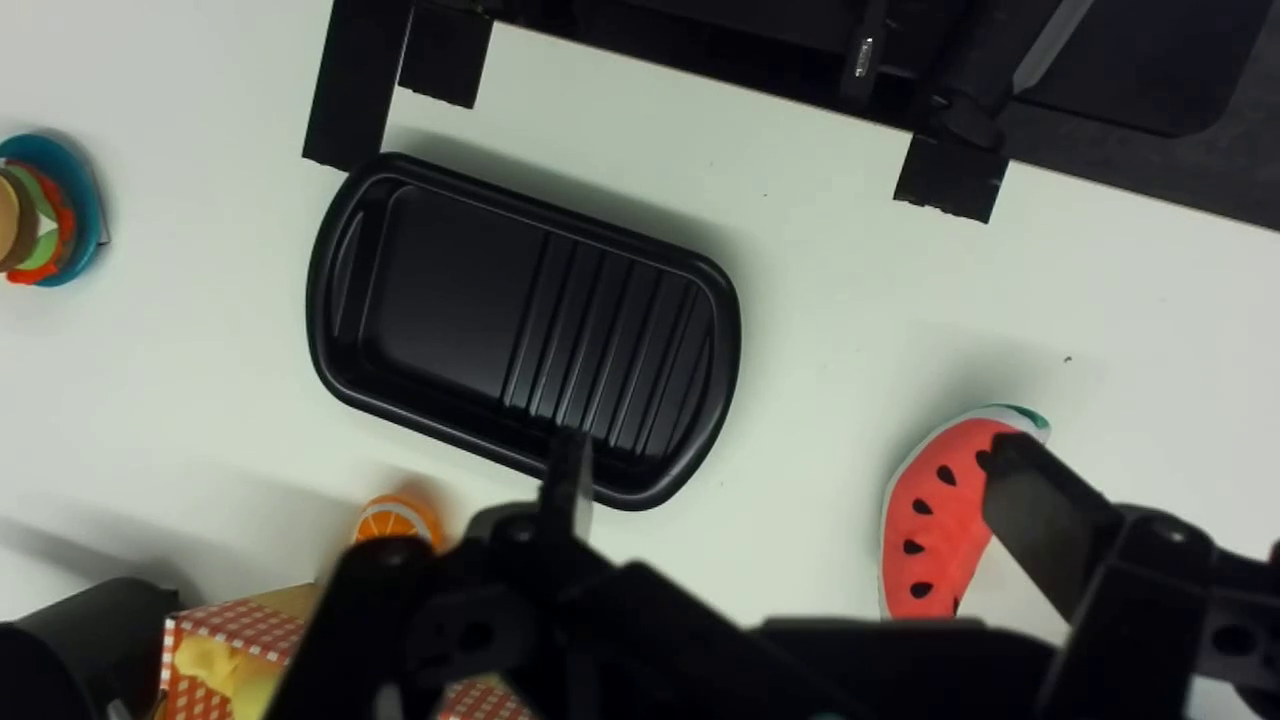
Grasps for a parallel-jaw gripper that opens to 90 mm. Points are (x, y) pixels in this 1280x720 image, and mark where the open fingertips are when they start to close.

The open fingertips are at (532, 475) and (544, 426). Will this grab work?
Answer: Yes

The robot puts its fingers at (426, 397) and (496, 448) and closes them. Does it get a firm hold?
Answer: No

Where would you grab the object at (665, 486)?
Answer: [[544, 250], [562, 186]]

